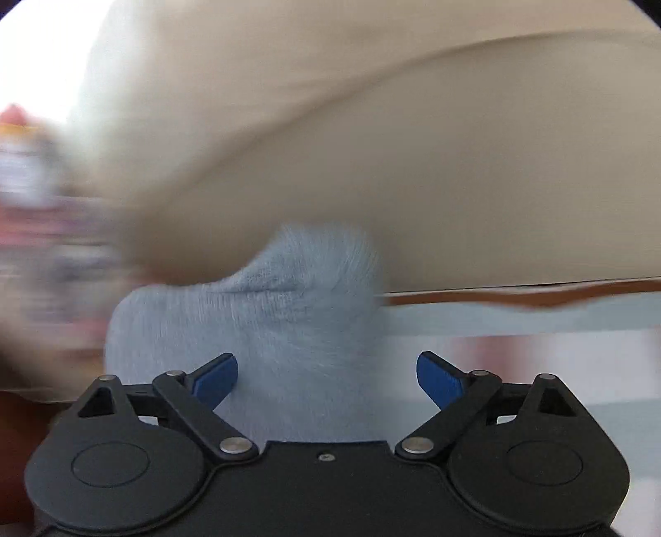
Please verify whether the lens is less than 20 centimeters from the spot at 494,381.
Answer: yes
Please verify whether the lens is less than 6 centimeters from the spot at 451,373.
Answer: no
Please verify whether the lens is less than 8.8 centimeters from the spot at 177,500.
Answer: yes
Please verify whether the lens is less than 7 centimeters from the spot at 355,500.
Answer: yes
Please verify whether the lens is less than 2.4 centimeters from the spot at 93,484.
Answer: no
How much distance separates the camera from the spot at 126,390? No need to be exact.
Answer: 8 centimeters, roughly.
